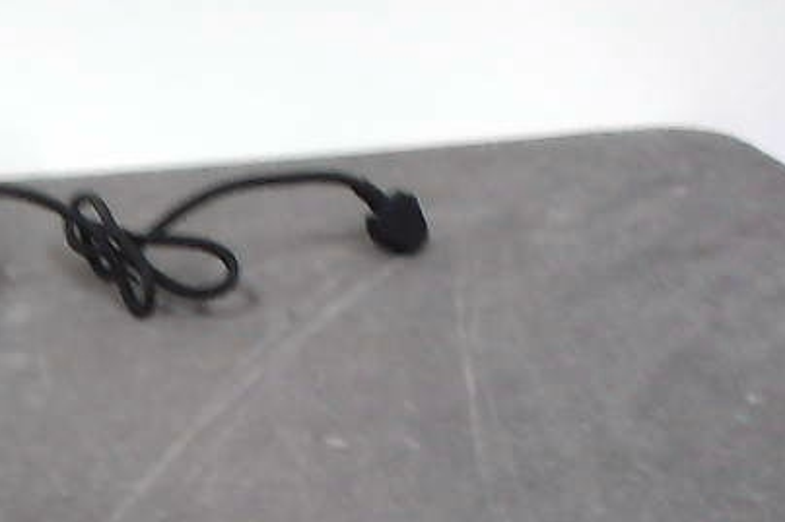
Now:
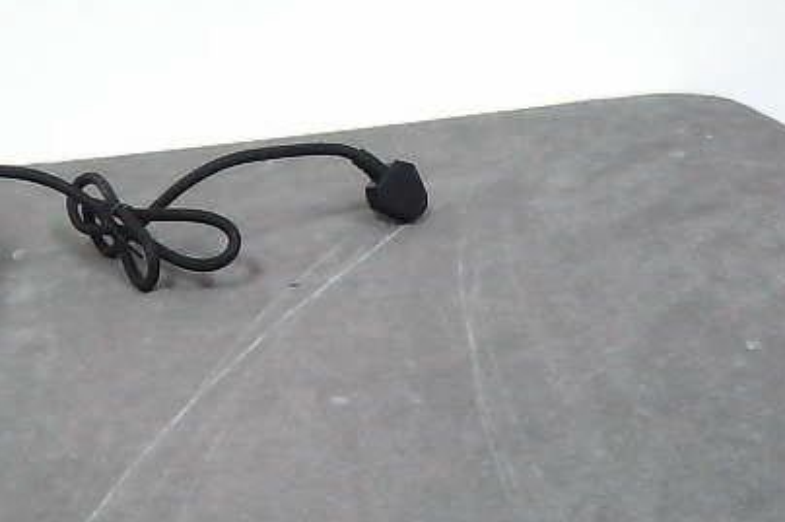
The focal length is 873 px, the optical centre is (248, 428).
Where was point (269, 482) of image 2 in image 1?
out of view
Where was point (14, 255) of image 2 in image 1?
[8, 274]
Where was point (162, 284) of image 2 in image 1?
[158, 310]
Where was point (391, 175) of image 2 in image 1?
[392, 207]
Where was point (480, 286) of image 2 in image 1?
[480, 325]
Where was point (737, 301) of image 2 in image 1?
[737, 352]
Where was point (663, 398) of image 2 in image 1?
[663, 453]
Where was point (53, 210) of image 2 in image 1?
[49, 229]
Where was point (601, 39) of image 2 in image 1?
[605, 73]
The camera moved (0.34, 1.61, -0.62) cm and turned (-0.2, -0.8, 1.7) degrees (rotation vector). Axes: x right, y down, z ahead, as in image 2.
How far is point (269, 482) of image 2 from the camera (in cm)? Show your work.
In image 1: out of view, so can't triangulate
Depth by eye ≈ 34.6 cm
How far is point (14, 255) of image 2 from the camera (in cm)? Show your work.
In image 1: (8, 274)
Lens distortion: small
With the camera's turn undone = (8, 274) rotated by (0.2, 0.8, -1.7) degrees = (16, 278)
Disparity in y = 278 − 255 = 23 px
Pixels from centre = 278 − 428 = -150 px
Depth = (focal length × move down − pixels from centre × move ahead) / disparity = (873 × 1.61 − (-150) × (-0.62)) / 23 = (1405.53 − 93) / 23 = 1312.53 / 23 = 57.1 cm
